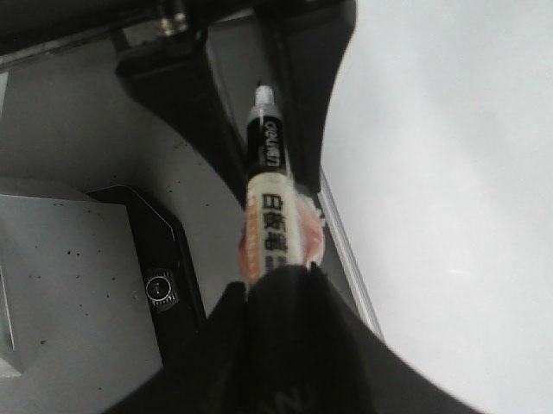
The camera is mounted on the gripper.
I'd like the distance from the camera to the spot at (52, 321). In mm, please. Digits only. 562
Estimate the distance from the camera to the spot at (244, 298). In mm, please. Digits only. 103
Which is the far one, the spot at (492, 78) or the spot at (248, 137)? spot at (492, 78)
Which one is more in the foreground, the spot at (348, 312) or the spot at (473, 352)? spot at (348, 312)
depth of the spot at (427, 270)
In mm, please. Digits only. 359
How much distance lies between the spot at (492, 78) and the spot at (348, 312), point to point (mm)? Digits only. 275
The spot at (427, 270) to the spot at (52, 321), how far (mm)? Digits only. 477
